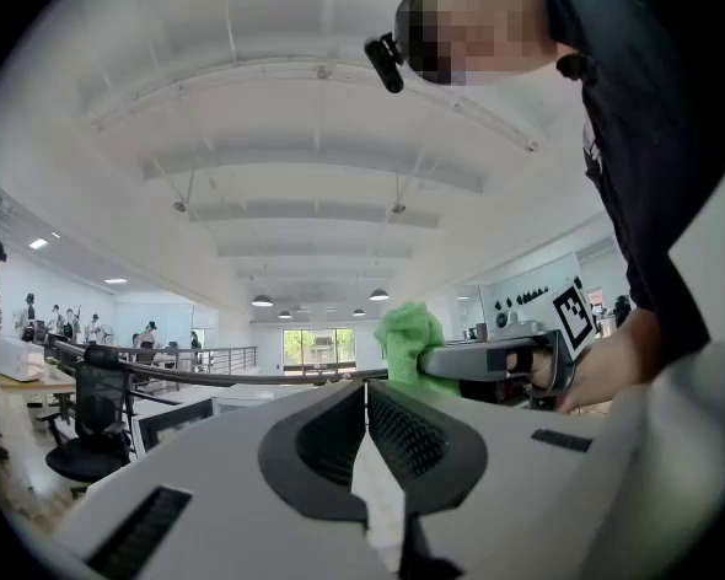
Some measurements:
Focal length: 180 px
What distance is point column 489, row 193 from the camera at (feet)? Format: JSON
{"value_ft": 8.9}
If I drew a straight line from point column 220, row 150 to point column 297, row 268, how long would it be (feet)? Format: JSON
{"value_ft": 12.3}
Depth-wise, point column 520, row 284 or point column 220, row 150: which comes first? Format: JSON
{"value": "point column 220, row 150"}
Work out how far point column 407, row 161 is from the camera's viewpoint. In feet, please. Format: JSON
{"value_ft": 8.0}
